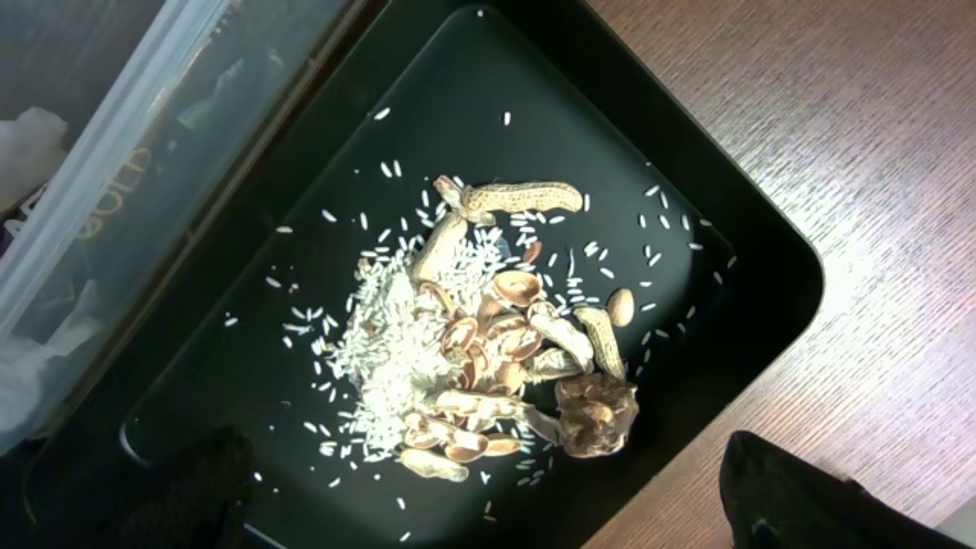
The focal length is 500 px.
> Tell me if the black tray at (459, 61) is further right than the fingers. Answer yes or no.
no
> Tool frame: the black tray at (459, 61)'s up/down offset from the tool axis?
up 6.6 cm
